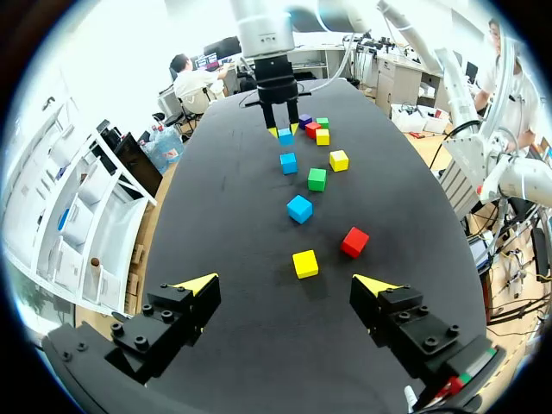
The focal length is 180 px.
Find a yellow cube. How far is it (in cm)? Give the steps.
Position in the image: (305, 263)
Edges: (302, 251), (308, 276)
Size in pixels = sqrt((308 - 302)^2 + (276 - 251)^2) = 26 px
Actual size: about 3.5 cm
Distance from the camera = focal length * actual size / size in pixels = 180 * 3.5 / 26 = 24.2 cm
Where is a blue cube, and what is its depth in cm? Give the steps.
Position in the image: (299, 207)
Edges: (291, 200), (308, 217)
Size in pixels = sqrt((308 - 291)^2 + (217 - 200)^2) = 24 px
Actual size: about 4.0 cm
Distance from the camera = focal length * actual size / size in pixels = 180 * 4.0 / 24 = 30.0 cm
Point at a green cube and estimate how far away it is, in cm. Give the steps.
Position in the image: (316, 176)
Edges: (316, 191), (317, 168)
Size in pixels = sqrt((317 - 316)^2 + (191 - 168)^2) = 23 px
Actual size: about 4.2 cm
Distance from the camera = focal length * actual size / size in pixels = 180 * 4.2 / 23 = 32.9 cm
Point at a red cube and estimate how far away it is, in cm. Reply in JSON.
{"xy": [355, 241], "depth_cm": 24.8}
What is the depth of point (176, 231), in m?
0.345
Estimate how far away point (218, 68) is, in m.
1.815
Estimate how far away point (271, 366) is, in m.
0.188
